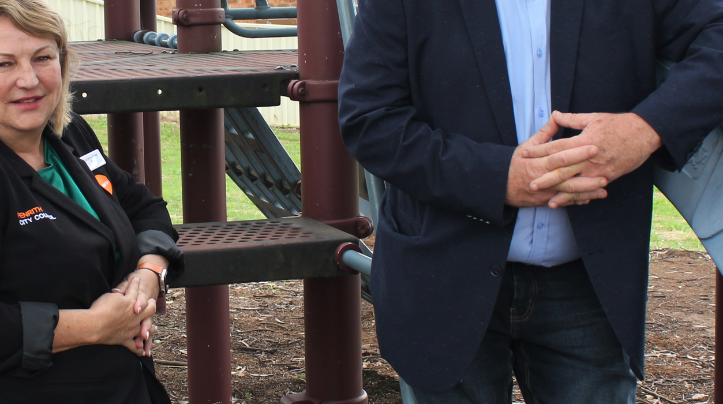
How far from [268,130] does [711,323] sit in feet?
8.43

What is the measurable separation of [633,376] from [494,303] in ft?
1.14

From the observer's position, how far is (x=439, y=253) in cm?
221

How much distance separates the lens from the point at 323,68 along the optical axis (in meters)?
2.68

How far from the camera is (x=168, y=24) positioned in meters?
18.1

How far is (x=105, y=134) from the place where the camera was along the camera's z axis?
1562 centimetres

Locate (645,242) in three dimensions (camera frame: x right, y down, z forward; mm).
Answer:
(515, 73, 2252)

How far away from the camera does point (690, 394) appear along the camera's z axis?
5.01 m

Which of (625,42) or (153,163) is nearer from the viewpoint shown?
(625,42)

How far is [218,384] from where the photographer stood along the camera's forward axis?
3.82 metres

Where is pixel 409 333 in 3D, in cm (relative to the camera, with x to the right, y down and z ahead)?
(9, 25, 225)

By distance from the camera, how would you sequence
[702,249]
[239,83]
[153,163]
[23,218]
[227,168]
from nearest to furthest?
[23,218], [239,83], [153,163], [227,168], [702,249]

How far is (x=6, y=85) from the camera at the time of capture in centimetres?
205

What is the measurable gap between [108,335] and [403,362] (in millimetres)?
576

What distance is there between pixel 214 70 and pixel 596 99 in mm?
997

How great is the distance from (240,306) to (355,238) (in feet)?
12.9

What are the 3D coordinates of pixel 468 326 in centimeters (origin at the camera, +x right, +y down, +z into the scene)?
(19, 22, 219)

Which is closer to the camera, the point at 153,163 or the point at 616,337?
the point at 616,337

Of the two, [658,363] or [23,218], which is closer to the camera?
[23,218]

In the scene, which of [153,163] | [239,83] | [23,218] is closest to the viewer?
[23,218]

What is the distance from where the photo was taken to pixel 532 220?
86.6 inches

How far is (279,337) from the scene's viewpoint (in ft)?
19.0

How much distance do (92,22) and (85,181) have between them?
666 inches
